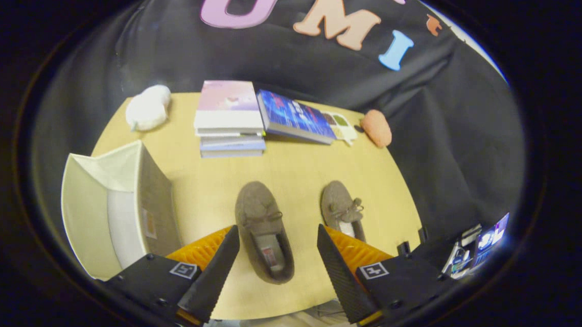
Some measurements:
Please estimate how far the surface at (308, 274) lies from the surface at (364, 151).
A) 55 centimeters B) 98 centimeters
A

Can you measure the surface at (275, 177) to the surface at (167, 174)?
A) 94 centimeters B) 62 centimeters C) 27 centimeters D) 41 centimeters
C

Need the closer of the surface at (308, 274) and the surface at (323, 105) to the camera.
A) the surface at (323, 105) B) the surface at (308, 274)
B

